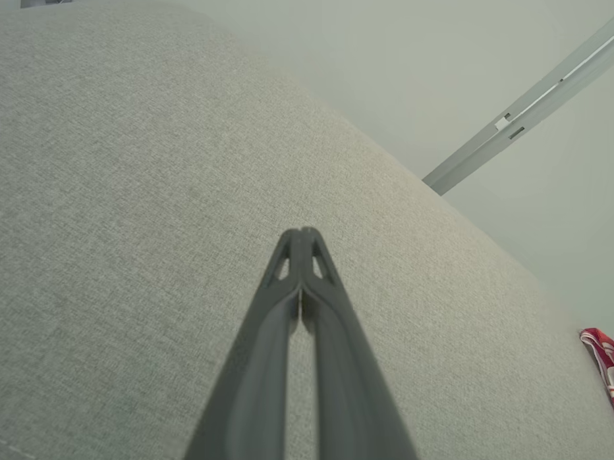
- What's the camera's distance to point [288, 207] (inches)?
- 10.0 inches
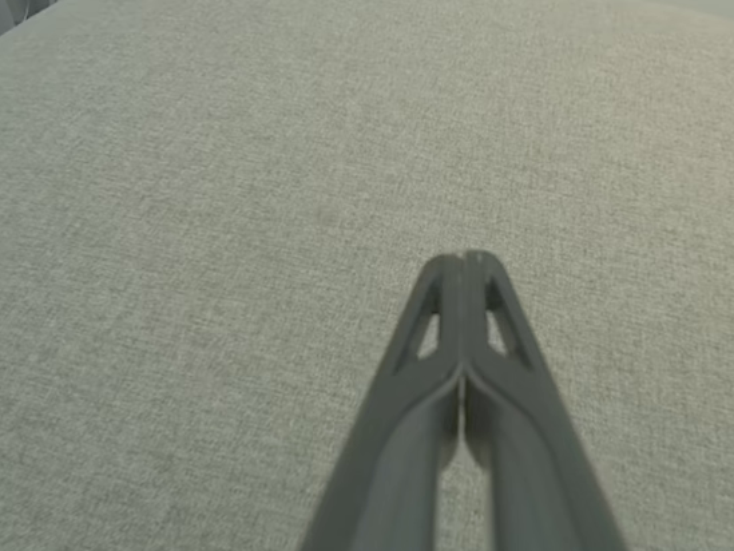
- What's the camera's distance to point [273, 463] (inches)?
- 7.2 inches
